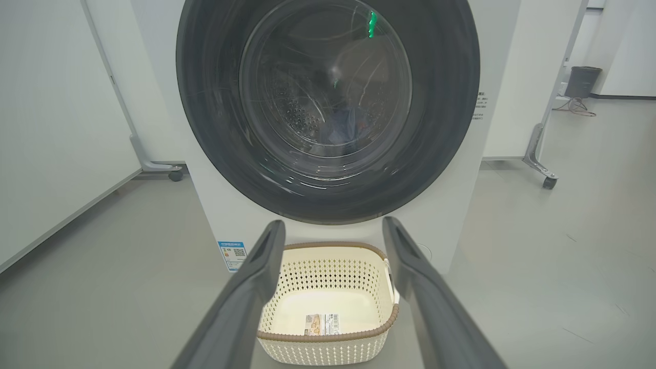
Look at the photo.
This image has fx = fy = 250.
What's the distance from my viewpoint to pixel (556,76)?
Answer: around 96.0cm
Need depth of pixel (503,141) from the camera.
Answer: around 113.0cm
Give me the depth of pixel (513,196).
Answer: around 102.7cm
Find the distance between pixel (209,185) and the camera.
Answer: around 56.7cm
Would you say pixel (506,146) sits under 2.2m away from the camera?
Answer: yes
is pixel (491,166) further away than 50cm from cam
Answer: yes
